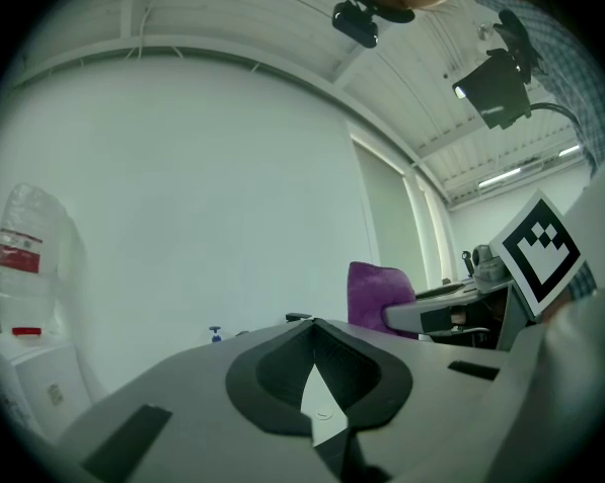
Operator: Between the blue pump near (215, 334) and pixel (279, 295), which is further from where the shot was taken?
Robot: The more distant is pixel (279, 295).
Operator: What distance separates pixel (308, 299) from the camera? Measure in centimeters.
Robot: About 66.8 cm.
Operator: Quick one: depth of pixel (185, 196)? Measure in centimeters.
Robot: 50.2 cm.
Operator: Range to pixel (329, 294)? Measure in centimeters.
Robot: About 72.8 cm from the camera.
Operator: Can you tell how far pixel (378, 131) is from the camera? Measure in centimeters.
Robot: 136.2 cm.
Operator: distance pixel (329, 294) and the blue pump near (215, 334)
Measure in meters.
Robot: Somewhere around 0.529 m.
